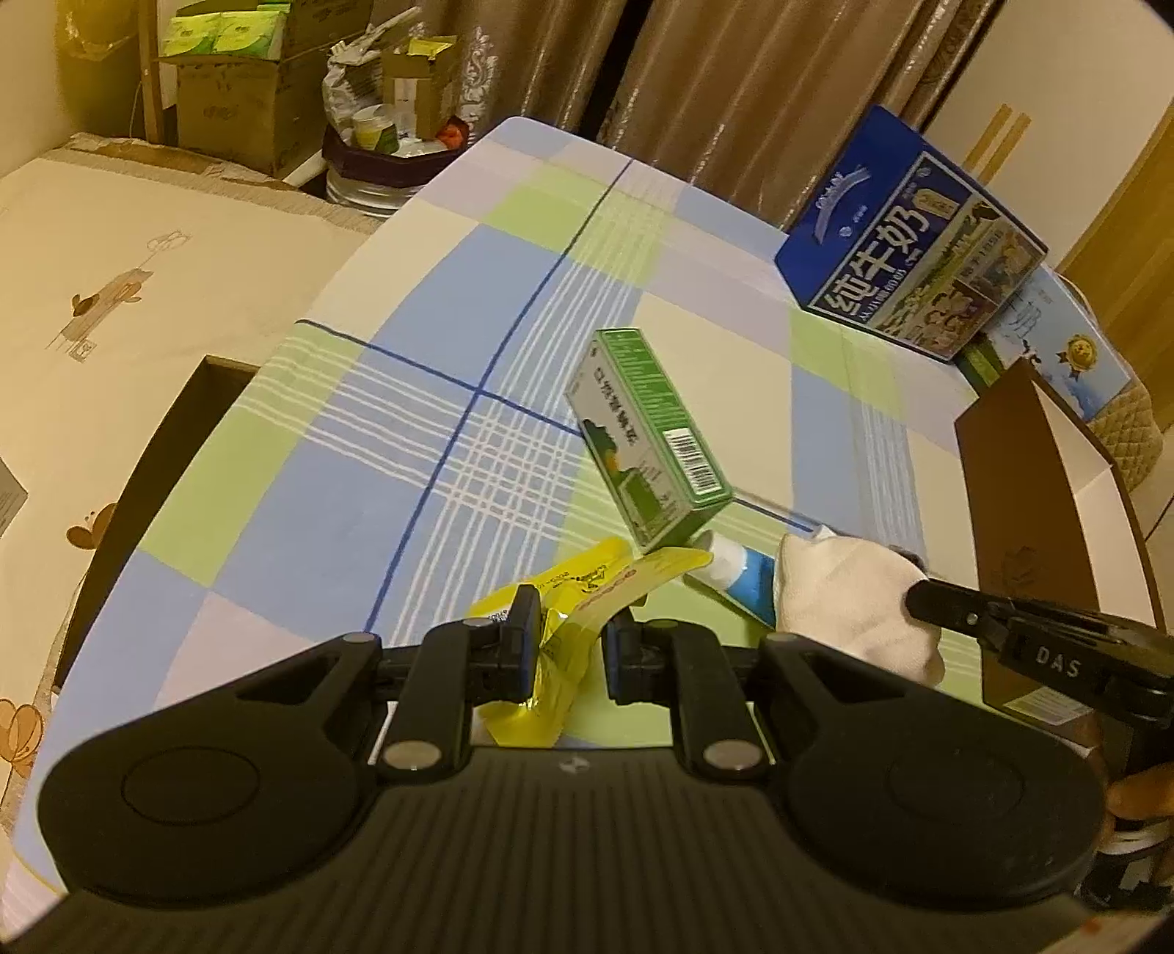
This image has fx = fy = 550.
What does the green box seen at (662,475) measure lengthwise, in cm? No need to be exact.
12cm

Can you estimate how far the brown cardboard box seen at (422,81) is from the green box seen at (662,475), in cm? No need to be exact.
94cm

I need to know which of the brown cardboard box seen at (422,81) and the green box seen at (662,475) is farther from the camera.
the brown cardboard box

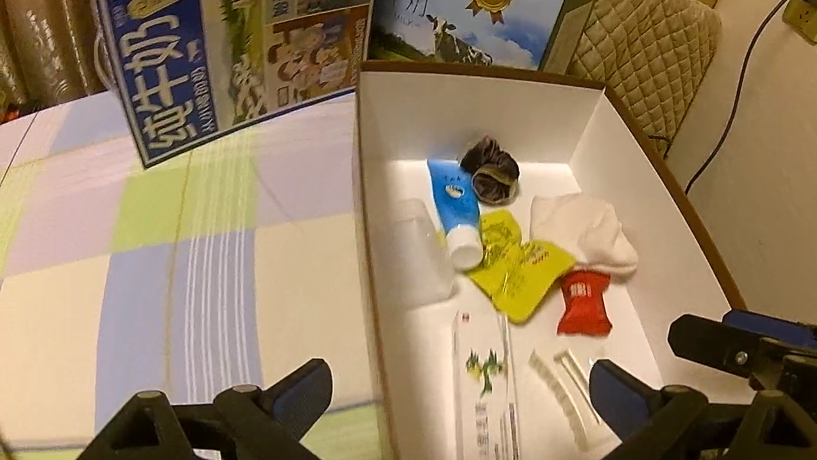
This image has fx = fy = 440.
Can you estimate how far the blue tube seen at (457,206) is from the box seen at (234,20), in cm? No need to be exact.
28cm

